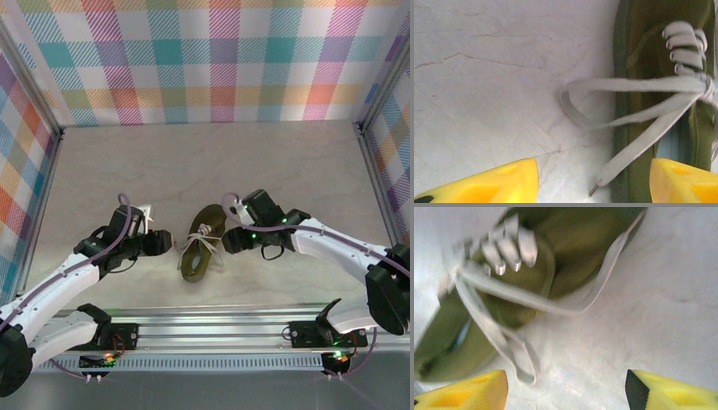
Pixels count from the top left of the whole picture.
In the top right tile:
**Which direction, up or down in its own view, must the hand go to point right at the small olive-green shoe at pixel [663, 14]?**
Up, in its own frame.

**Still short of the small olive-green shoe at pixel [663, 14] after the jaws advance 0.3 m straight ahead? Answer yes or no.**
no

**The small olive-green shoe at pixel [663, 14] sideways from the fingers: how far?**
About 0.061 m right, I think.

